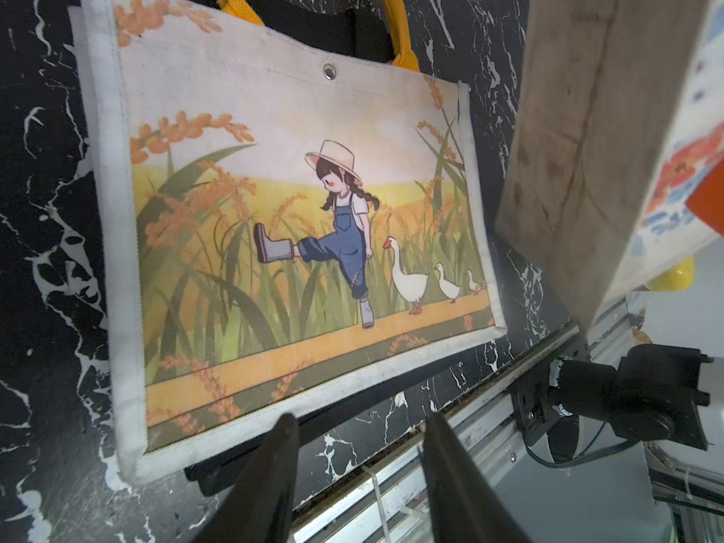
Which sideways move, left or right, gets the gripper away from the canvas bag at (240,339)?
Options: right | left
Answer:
right
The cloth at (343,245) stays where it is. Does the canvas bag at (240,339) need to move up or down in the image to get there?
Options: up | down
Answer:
up
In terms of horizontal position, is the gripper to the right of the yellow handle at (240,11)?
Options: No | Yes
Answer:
Yes
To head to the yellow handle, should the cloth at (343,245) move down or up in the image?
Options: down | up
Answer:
up
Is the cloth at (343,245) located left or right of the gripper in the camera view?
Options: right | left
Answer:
left
